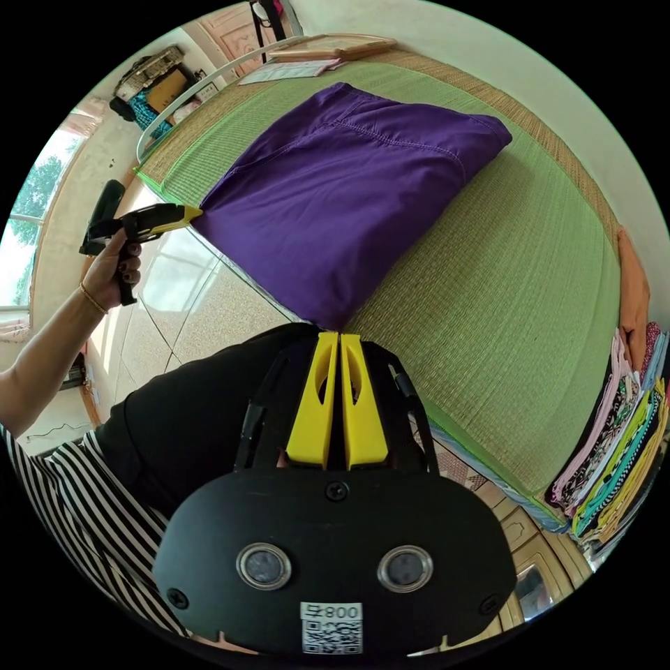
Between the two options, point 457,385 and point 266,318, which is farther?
point 266,318

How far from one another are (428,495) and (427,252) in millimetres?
244

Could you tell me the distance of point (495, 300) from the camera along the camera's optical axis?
20.8 centimetres

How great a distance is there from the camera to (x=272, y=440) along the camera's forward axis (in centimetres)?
6.2

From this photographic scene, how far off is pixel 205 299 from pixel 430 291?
101.3cm

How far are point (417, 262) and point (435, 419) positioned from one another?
0.197 meters

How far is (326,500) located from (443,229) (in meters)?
0.290

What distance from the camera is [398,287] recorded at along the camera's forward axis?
214 millimetres

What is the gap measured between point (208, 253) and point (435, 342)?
3.678 feet

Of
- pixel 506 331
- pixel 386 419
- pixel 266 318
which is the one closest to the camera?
pixel 386 419

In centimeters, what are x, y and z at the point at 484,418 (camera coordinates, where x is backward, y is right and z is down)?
(-21.1, 20.2, 10.7)

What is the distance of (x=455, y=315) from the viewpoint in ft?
0.698

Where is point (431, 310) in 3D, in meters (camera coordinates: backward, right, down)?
(-0.214, 0.111, -0.035)

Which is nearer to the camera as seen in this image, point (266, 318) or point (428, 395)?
point (428, 395)

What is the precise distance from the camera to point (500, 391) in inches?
8.23

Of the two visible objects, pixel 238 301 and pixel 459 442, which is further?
pixel 238 301

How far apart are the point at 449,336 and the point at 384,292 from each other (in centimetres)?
9.6

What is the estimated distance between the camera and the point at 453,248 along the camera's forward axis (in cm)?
21.1

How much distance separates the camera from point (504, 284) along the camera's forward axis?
0.678ft

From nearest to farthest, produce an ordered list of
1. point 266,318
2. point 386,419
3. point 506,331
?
point 386,419 < point 506,331 < point 266,318

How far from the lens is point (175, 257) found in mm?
876

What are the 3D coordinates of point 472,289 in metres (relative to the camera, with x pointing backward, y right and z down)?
(-0.211, 0.173, -0.064)

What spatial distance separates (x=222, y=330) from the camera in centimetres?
83.7
